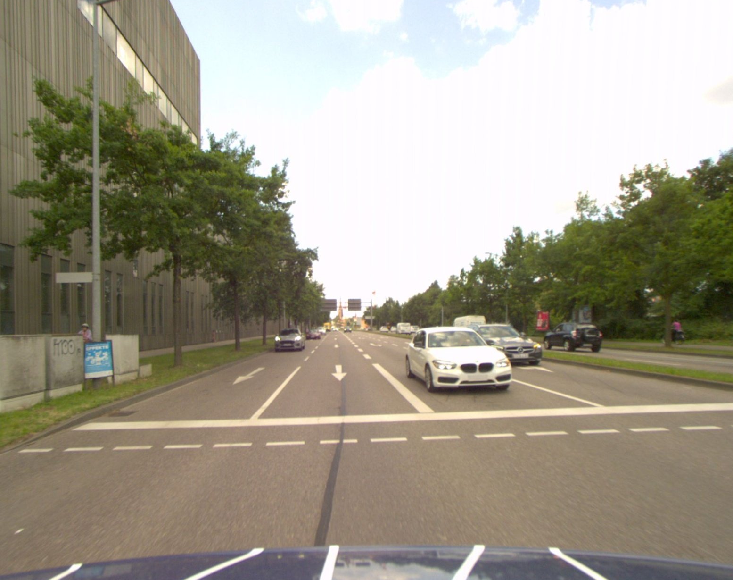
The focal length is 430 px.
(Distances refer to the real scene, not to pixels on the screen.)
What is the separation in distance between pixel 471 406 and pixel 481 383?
707mm

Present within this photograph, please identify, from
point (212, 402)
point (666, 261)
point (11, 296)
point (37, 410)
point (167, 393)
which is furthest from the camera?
point (666, 261)

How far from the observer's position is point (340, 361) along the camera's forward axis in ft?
61.9

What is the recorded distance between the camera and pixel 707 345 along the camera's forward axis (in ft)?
95.9

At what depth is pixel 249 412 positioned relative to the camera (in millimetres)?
8168

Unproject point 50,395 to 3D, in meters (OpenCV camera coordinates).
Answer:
(-6.40, 2.12, 8.03)

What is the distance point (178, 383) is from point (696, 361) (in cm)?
2092

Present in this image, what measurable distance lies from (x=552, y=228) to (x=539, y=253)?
7.37ft

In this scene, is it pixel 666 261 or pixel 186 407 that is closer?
pixel 186 407

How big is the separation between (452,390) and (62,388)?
26.9 feet

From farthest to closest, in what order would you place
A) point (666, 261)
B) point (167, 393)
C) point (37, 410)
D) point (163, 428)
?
point (666, 261) → point (167, 393) → point (37, 410) → point (163, 428)

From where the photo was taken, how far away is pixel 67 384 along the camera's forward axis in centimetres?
859

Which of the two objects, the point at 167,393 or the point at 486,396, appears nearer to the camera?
the point at 486,396

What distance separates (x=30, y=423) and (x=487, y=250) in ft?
165

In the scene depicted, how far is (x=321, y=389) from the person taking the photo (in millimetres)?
11004

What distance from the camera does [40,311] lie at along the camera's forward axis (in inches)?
682

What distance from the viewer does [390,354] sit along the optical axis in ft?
74.0

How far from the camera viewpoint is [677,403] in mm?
8252

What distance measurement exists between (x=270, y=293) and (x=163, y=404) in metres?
23.0

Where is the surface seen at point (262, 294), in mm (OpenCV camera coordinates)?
(-7848, 406, 31513)

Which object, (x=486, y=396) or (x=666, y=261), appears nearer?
(x=486, y=396)

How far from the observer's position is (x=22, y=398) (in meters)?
7.26

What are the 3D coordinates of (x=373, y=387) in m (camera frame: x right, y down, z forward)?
(0.15, 2.56, 11.03)
